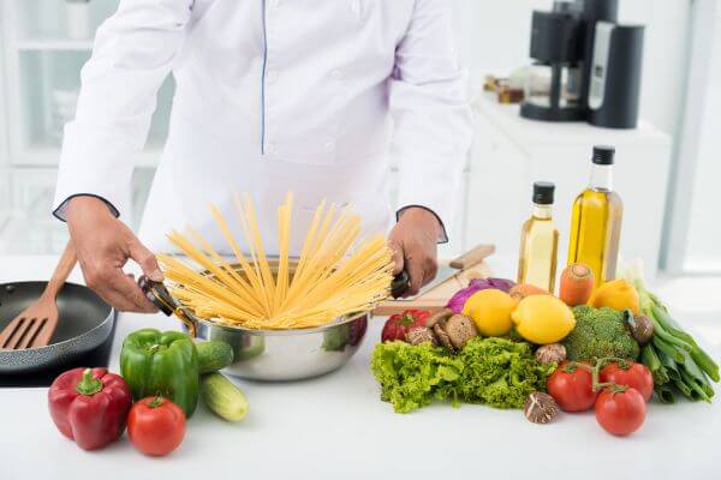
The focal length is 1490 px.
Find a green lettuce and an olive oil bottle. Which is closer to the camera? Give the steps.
Green lettuce: at (459, 373), depth ≈ 187.2 cm
Olive oil bottle: at (597, 220), depth ≈ 207.7 cm
Compare the depths: 187.2 < 207.7
Closer to the camera: green lettuce
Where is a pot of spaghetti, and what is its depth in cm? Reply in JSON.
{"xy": [279, 292], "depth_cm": 191.3}
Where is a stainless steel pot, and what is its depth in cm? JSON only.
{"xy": [272, 342], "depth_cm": 186.3}
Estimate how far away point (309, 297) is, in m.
1.905
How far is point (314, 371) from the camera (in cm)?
191.8
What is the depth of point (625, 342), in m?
1.893
